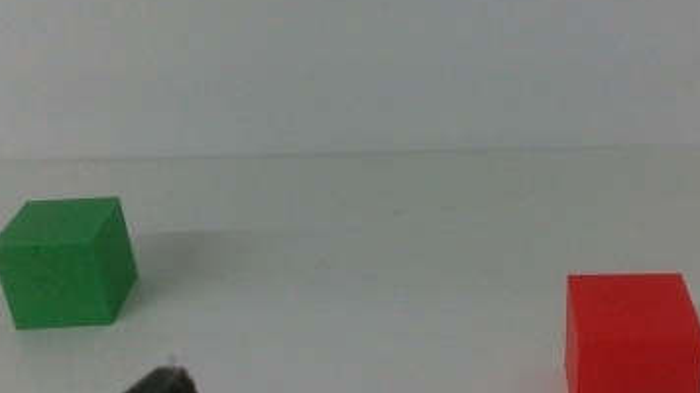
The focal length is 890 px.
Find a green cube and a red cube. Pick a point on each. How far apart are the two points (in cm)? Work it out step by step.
Green cube: pixel (61, 262), depth ≈ 44.9 cm
Red cube: pixel (634, 354), depth ≈ 35.0 cm
Difference across the image ≈ 26.6 cm
Depth difference = 44.9 − 35.0 = 9.9 cm
Straight-line distance = √(difference across the image² + depth difference²) = √(26.6² + 9.9²) = 28.4 cm
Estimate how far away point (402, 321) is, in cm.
45.1
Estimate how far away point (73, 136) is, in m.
0.65
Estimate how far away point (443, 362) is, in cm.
41.9
